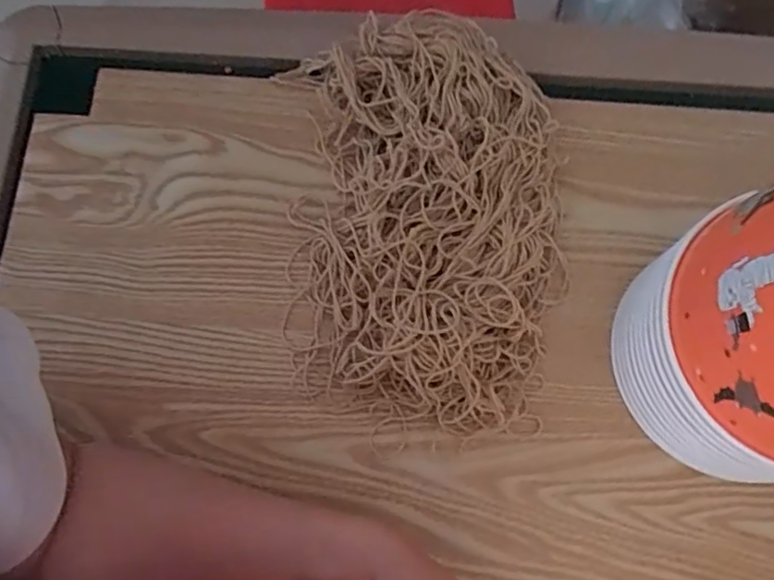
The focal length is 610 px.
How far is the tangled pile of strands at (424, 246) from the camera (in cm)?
40.7
